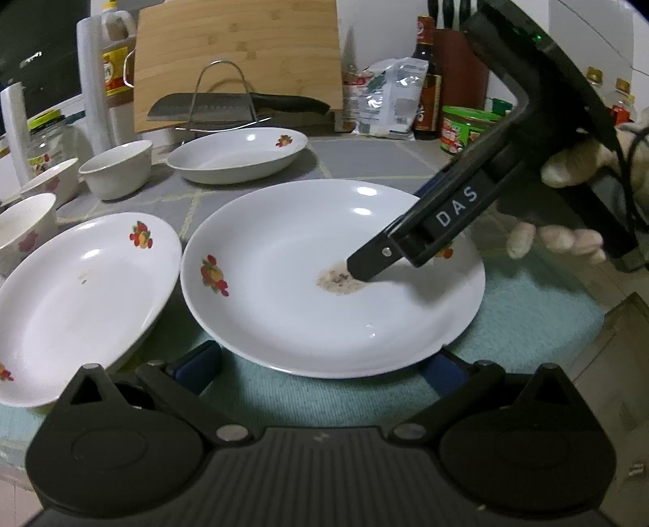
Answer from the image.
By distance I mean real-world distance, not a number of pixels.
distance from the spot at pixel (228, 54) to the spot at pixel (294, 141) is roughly 21.5 centimeters
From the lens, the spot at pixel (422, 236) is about 13.4 centimeters away.
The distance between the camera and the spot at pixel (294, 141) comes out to 37.9 centimeters.
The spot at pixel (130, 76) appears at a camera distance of 36.9 centimeters.
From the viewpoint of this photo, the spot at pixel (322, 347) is 15.0 centimeters away.
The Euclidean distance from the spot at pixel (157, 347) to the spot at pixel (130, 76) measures 50.5 centimeters.
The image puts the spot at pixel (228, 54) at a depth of 38.3 centimeters.
